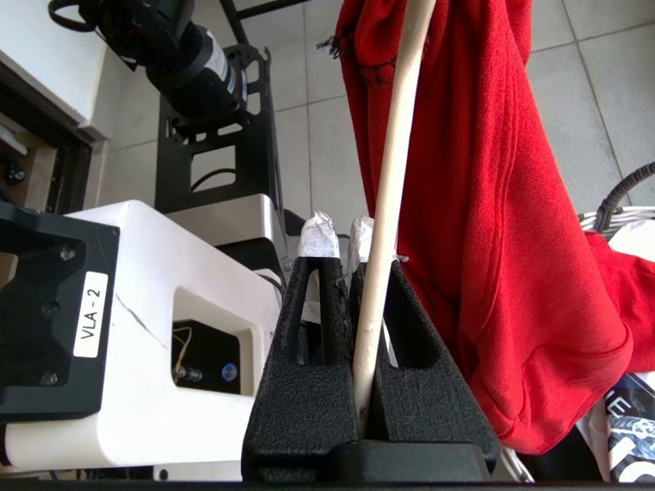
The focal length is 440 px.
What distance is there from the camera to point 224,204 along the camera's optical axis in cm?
48.9

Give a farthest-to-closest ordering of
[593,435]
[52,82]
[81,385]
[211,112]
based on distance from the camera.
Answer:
[52,82]
[211,112]
[593,435]
[81,385]

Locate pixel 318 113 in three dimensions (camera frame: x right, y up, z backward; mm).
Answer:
(-24, 336, -1128)

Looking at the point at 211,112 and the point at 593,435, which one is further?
the point at 211,112

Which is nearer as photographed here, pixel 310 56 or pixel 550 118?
pixel 550 118

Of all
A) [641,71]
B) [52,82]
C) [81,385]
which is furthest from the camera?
[52,82]

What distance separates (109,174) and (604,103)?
1.245m

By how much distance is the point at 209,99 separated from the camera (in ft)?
1.654

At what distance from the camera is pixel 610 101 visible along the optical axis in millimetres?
916

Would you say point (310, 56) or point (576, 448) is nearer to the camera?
point (576, 448)

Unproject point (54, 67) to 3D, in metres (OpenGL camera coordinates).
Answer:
(-0.721, 0.470, -1.128)

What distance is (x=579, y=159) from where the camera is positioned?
894 mm

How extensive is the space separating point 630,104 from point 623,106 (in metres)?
0.013

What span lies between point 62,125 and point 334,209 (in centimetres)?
81.9

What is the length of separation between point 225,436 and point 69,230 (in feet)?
0.563

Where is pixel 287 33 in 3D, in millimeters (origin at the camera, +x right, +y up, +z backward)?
(-114, 605, -1258)

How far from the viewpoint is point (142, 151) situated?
125.4 cm

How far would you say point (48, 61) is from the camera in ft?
3.644

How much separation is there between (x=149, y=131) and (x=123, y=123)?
11.3 cm

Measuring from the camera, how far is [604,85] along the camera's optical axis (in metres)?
0.932

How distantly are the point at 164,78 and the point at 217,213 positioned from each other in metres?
0.154

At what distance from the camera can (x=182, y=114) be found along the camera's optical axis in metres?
0.531

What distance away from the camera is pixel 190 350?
1.503ft
